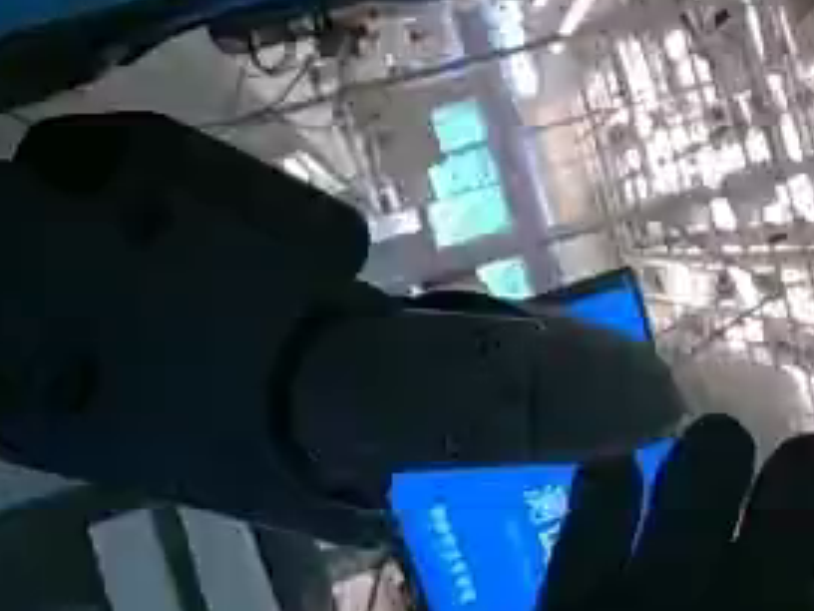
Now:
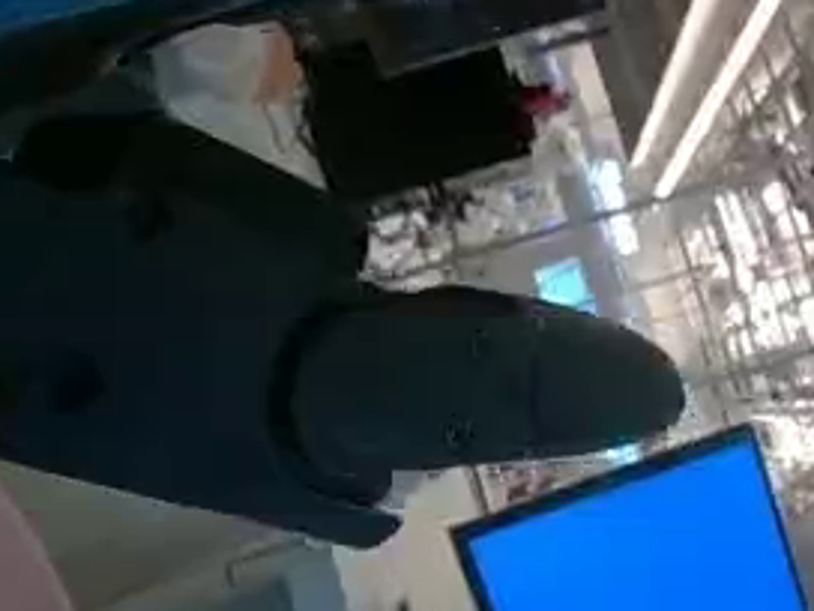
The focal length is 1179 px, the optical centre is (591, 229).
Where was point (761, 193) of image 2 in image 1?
[663, 39]
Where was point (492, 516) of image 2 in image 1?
hidden
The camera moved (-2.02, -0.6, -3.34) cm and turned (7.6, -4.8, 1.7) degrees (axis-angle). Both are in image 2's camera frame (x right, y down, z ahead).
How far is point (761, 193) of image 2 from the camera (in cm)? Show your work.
In image 1: (663, 39)
Lens distortion: small
Corrected for the turn = (663, 39) rotated by (-7.6, 4.8, -1.7) degrees = (758, 193)
Disparity in x = 758 − 761 = -3 px, too small to triangulate
Depth ≈ 634.1 cm
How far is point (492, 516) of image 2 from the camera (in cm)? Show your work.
In image 1: hidden, so can't triangulate
Depth ≈ 131.6 cm
